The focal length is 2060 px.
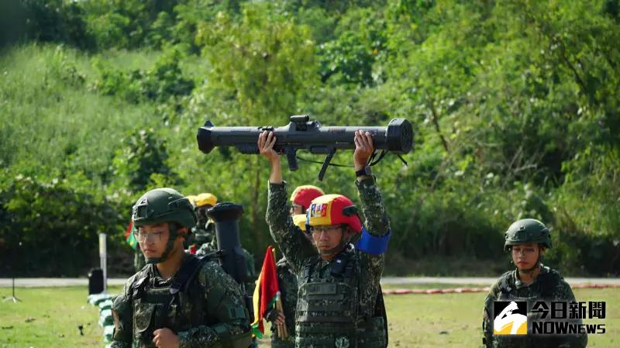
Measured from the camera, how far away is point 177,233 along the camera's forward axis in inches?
406

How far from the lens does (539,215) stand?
4393cm

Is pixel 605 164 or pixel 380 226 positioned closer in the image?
pixel 380 226

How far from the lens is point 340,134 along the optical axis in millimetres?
12445

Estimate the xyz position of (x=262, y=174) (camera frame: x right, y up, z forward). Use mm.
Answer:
(-1017, 0, 43907)

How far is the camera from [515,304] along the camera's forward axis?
565 inches

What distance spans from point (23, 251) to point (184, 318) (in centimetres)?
3521

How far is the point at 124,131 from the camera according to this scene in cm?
5659

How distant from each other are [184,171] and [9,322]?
1660 centimetres

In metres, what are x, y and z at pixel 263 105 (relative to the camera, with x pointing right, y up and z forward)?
(-1.00, 1.45, 43.66)

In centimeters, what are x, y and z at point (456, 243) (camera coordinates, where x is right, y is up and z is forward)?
(336, -159, 4701)

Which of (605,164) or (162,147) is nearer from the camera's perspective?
(605,164)

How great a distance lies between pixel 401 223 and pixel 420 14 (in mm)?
11635

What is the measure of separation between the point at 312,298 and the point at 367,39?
166 ft

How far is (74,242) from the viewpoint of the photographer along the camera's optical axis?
44840mm

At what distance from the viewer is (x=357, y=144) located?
12.1m

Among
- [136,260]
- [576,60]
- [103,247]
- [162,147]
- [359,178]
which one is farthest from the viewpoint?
[162,147]

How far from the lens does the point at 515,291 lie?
14448mm

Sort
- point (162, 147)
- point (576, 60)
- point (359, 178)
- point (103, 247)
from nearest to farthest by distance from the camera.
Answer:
point (359, 178) → point (103, 247) → point (576, 60) → point (162, 147)

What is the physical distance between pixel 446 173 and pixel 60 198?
30.8ft

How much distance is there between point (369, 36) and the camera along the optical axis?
6273 centimetres

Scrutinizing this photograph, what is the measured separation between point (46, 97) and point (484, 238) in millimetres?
16937
